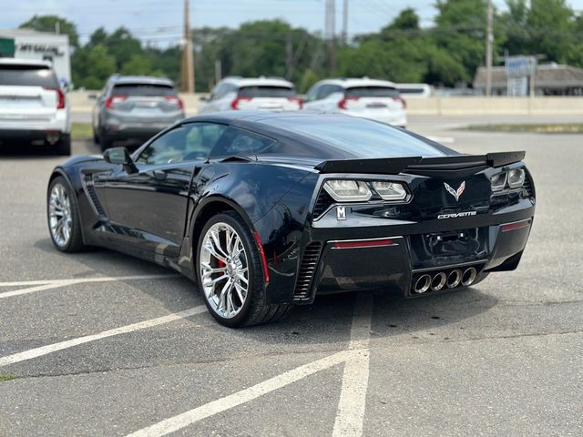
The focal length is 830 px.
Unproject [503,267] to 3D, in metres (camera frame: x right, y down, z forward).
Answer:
(1.42, 0.33, 5.55)

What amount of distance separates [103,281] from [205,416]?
285cm

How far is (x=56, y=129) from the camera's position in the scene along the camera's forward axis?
15445 millimetres

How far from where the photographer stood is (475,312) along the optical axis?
5504 millimetres

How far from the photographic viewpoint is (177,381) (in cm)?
421

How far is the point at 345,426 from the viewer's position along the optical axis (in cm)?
365

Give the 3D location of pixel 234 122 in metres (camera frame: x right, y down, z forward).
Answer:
(-0.41, -0.69, 5.92)

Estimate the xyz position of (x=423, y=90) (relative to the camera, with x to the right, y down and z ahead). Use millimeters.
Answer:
(11148, -10840, 70062)

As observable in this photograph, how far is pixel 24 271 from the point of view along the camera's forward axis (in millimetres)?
6699

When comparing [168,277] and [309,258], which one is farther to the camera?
[168,277]

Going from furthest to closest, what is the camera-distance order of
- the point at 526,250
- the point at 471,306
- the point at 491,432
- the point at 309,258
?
the point at 526,250 > the point at 471,306 > the point at 309,258 > the point at 491,432

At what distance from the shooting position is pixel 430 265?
4.84m

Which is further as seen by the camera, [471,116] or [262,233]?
[471,116]

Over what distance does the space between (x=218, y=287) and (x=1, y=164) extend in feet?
35.3

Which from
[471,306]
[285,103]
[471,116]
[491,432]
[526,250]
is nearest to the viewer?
[491,432]

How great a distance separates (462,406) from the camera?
3887mm

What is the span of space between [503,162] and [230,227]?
5.89 feet

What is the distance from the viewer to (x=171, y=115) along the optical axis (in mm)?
17688

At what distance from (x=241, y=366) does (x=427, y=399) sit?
103 cm

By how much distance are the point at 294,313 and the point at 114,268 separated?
208 centimetres

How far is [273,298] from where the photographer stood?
4.80 meters

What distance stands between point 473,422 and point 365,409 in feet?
1.61

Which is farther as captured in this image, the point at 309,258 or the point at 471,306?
the point at 471,306
